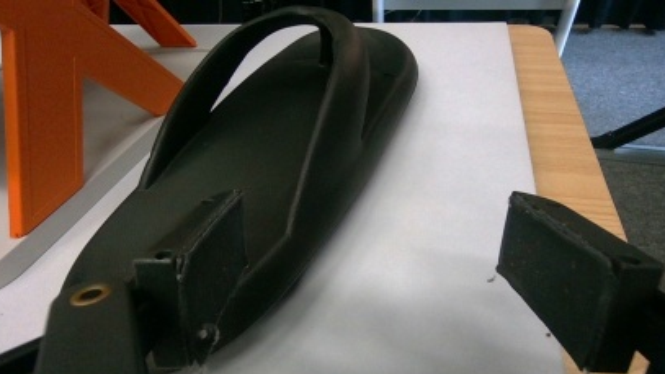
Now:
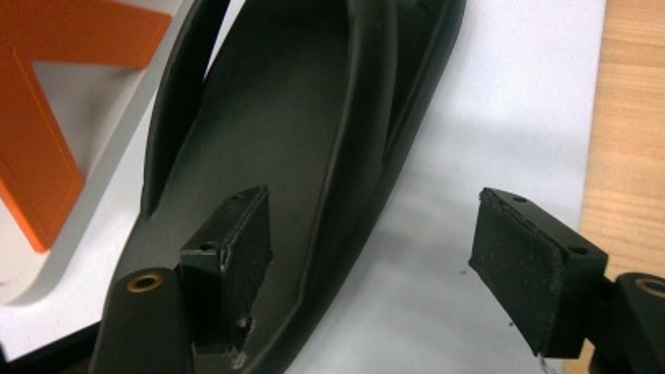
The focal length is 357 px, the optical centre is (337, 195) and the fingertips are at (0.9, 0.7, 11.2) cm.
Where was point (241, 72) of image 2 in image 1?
[241, 111]
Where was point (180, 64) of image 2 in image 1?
[195, 84]
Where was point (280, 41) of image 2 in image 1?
[275, 95]
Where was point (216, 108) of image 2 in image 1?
[213, 134]
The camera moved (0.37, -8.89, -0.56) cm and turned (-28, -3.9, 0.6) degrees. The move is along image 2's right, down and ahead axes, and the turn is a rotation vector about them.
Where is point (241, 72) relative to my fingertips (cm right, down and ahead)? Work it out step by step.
In image 1: (241, 111)
Lens distortion: small
Corrected for the turn = (241, 111) rotated by (28, 3.9, -0.6) degrees = (241, -112)
Parallax in y = -112 - 72 = -184 px
Pixels from centre = -112 - 195 = -307 px
Depth = (focal length · move down - pixels from centre · move ahead) / parallax = (357 · (-8.89) - (-307) · (-0.56)) / (-184) = (-3173.73 - 171.92) / (-184) = -3345.65 / (-184) = 18.2 cm
Right of the camera = (x - centre x) · depth / focal length = (241 - 337) · 18.2 / 357 = -4.9 cm
Down from the camera = (y - centre y) · depth / focal length = (72 - 195) · 18.2 / 357 = -6.3 cm
From the fingertips = (right, down, depth) - fingertips = (-4.9, -6.3, 18.2) - (0.9, 0.7, 11.2) = (-5.8, -7.0, 7.0) cm
Between the fingers? no
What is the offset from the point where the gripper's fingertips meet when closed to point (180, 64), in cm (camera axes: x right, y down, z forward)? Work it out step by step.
In image 1: (195, 84)
Lens distortion: small
Corrected for the turn = (195, 84) rotated by (28, 3.9, -0.6) degrees = (177, -155)
Parallax in y = -155 - 64 = -219 px
Pixels from centre = -155 - 195 = -350 px
Depth = (focal length · move down - pixels from centre · move ahead) / parallax = (357 · (-8.89) - (-350) · (-0.56)) / (-219) = (-3173.73 - 196) / (-219) = -3369.73 / (-219) = 15.4 cm
Right of the camera = (x - centre x) · depth / focal length = (180 - 337) · 15.4 / 357 = -6.8 cm
Down from the camera = (y - centre y) · depth / focal length = (64 - 195) · 15.4 / 357 = -5.7 cm
From the fingertips = (right, down, depth) - fingertips = (-6.8, -5.7, 15.4) - (0.9, 0.7, 11.2) = (-7.7, -6.4, 4.2) cm
Between the fingers? no
